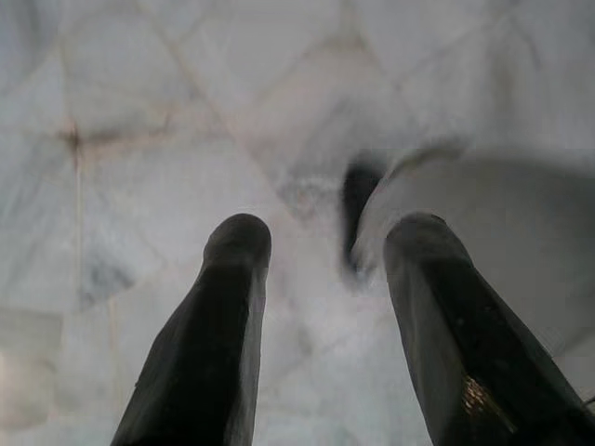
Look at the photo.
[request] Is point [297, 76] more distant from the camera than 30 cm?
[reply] yes
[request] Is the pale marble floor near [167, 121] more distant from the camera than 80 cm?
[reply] no
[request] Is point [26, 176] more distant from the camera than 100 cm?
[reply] no
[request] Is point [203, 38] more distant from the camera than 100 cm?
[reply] no
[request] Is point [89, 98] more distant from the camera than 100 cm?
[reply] no
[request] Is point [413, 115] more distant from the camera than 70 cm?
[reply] no
